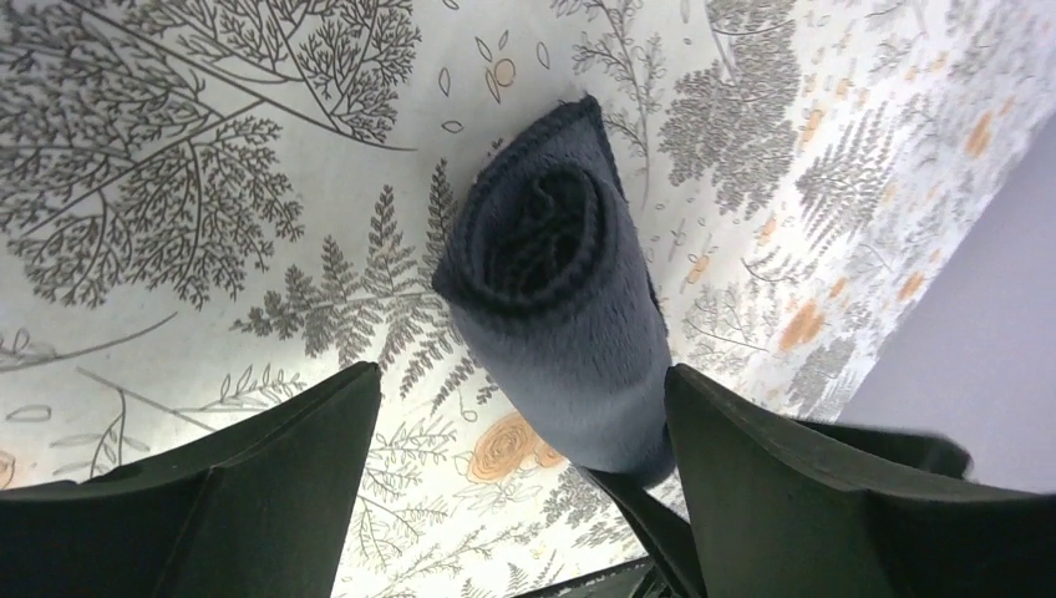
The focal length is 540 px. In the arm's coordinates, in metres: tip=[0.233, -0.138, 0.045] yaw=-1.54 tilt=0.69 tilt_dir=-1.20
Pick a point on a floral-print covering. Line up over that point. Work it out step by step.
Floral-print covering: pixel (247, 142)
Going straight down, the gripper lands at: (511, 365)
Error right in the image ≈ -0.042 m
Error up in the image ≈ 0.062 m
Image right, in the arm's axes = (cos(yaw), sin(yaw)) = (cos(-1.54), sin(-1.54)) = (0.031, -1.000)
Image up, in the arm's axes = (-sin(yaw), cos(yaw)) = (1.000, 0.031)
Move = error right × image right + error up × image up = -0.042 × (0.031, -1.000) + 0.062 × (1.000, 0.031) = (0.061, 0.044) m
Goal = tip + move = (0.233, -0.138) + (0.061, 0.044) = (0.294, -0.094) m
Length of the move = √(0.061² + 0.044²) = 0.075 m
Already lined up (within 0.02 m)? 0.075 ≥ 0.02, so no
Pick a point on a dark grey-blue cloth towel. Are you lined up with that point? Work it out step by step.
Dark grey-blue cloth towel: pixel (541, 279)
Going straight down, the gripper lands at: (511, 365)
Error right in the image ≈ 0.015 m
Error up in the image ≈ 0.021 m
Image right, in the arm's axes = (cos(yaw), sin(yaw)) = (cos(-1.54), sin(-1.54)) = (0.031, -1.000)
Image up, in the arm's axes = (-sin(yaw), cos(yaw)) = (1.000, 0.031)
Move = error right × image right + error up × image up = 0.015 × (0.031, -1.000) + 0.021 × (1.000, 0.031) = (0.021, -0.014) m
Goal = tip + move = (0.233, -0.138) + (0.021, -0.014) = (0.254, -0.152) m
Length of the move = √(0.021² + (-0.014)²) = 0.025 m
Lined up (within 0.02 m)? 0.025 ≥ 0.02, so no
